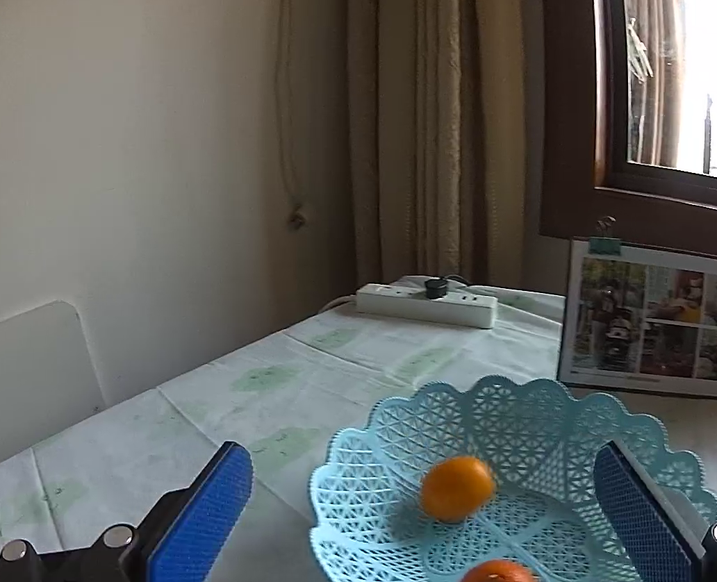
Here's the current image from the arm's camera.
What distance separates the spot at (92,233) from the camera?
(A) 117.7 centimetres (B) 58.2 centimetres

(B) 58.2 centimetres

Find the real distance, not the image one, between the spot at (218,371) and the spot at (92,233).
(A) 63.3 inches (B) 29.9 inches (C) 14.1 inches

(C) 14.1 inches

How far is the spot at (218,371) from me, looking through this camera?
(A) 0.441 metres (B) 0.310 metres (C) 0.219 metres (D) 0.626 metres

(A) 0.441 metres

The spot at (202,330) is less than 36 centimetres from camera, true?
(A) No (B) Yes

(A) No

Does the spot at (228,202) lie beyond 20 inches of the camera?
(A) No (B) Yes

(B) Yes

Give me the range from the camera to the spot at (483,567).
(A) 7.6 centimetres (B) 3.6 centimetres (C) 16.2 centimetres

(C) 16.2 centimetres

